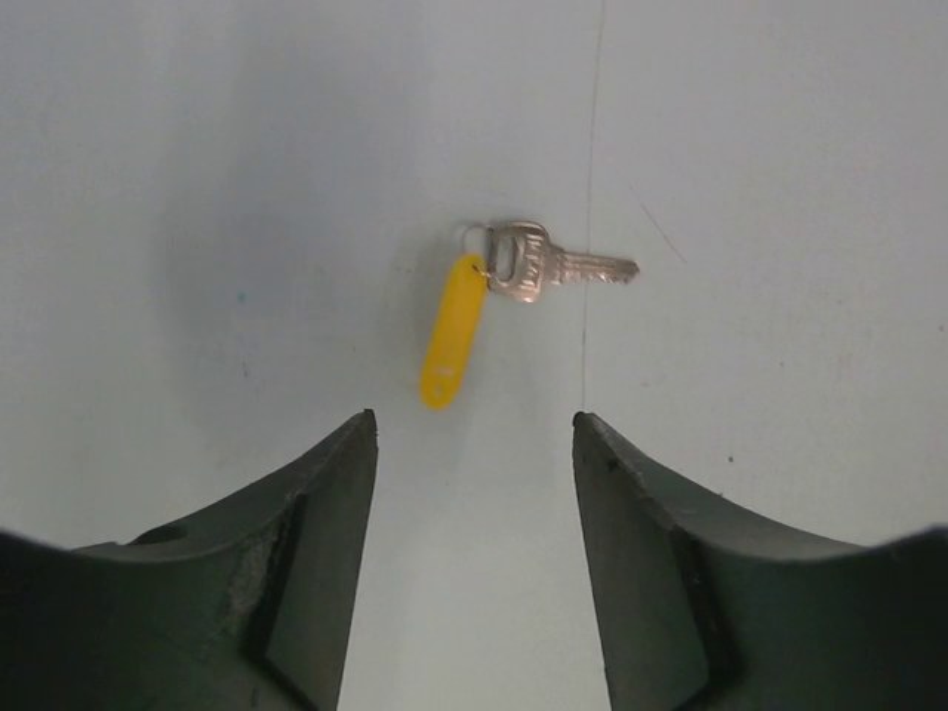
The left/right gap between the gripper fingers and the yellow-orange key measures 4mm left.
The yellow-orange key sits 174mm from the camera.
